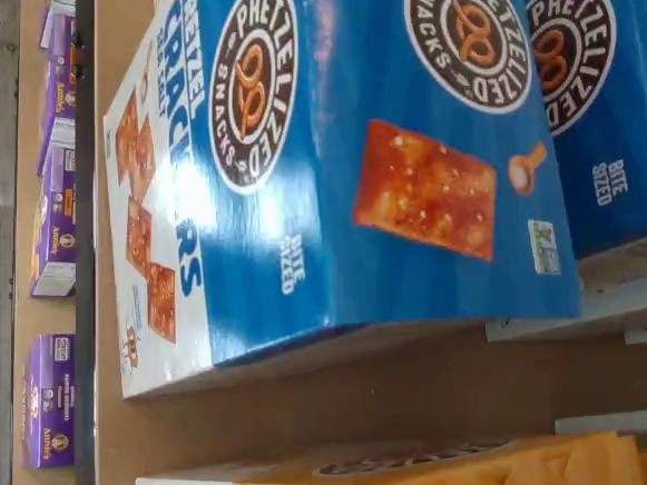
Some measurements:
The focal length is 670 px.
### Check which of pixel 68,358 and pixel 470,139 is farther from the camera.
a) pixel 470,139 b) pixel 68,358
b) pixel 68,358

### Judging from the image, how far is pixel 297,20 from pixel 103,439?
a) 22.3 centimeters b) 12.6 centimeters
a) 22.3 centimeters

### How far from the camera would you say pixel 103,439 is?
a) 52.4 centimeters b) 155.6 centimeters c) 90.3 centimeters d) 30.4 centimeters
d) 30.4 centimeters

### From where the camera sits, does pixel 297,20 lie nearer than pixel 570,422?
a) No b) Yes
b) Yes

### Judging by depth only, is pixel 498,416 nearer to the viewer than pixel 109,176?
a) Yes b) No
b) No

